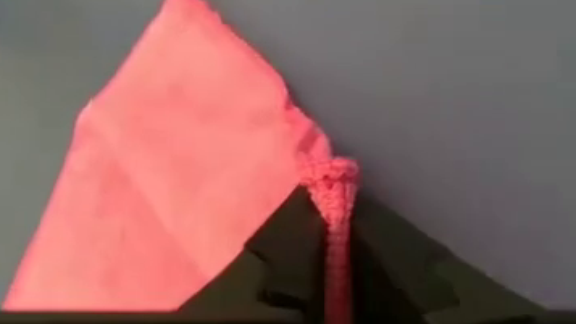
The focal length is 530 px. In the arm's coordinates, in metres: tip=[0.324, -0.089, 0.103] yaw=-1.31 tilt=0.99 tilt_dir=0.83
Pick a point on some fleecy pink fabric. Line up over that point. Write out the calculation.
Fleecy pink fabric: at (199, 145)
Spot straight below the gripper: (483, 260)
Error right in the picture ≈ -0.125 m
Error up in the picture ≈ 0.067 m
Picture right, in the arm's axes = (cos(yaw), sin(yaw)) = (cos(-1.31), sin(-1.31)) = (0.258, -0.966)
Picture up, in the arm's axes = (-sin(yaw), cos(yaw)) = (0.966, 0.258)
Move = error right · picture right + error up · picture up = -0.125 · (0.258, -0.966) + 0.067 · (0.966, 0.258) = (0.032, 0.138) m
Goal = tip + move = (0.324, -0.089) + (0.032, 0.138) = (0.356, 0.049) m
Distance to move = √(0.032² + 0.138²) = 0.142 m
Lined up already (within 0.02 m)? 0.142 ≥ 0.02, so no
